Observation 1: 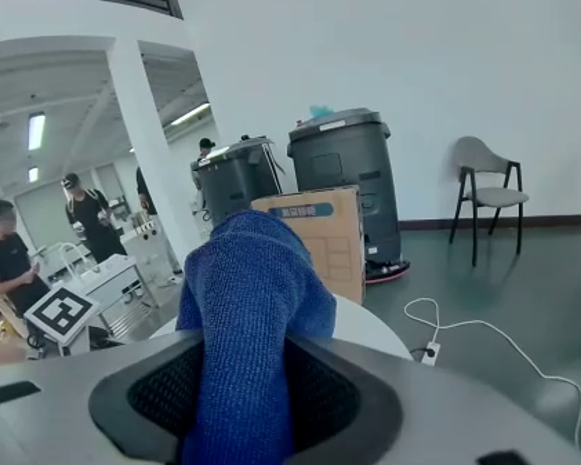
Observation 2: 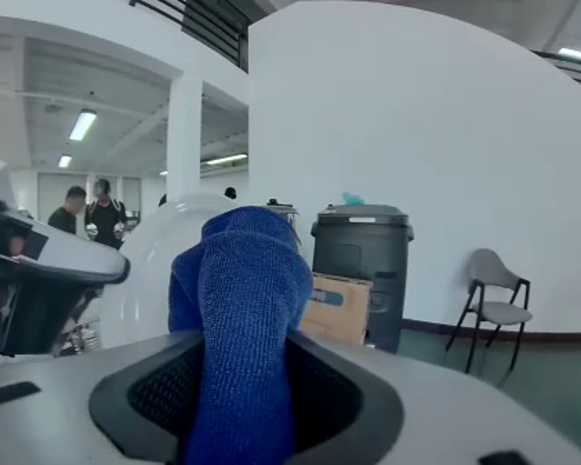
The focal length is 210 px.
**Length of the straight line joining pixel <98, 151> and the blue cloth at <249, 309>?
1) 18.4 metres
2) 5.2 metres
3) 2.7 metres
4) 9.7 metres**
2

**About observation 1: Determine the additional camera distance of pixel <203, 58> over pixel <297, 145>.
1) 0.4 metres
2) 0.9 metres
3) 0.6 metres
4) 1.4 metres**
3

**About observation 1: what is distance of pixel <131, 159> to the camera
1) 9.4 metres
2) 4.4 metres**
2

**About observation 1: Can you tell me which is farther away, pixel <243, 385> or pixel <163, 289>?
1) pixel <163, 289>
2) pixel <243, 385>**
1

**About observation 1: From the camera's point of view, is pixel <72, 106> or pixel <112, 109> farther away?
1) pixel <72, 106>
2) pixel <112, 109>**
2

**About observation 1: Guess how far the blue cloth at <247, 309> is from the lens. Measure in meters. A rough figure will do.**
0.1 metres

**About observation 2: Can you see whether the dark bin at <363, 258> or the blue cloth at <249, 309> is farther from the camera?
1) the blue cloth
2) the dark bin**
2

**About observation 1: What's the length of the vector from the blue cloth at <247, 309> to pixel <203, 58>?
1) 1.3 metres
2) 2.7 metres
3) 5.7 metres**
2

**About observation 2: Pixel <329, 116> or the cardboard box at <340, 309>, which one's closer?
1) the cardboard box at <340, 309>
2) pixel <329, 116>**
1

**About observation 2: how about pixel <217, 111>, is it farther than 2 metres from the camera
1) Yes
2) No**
1

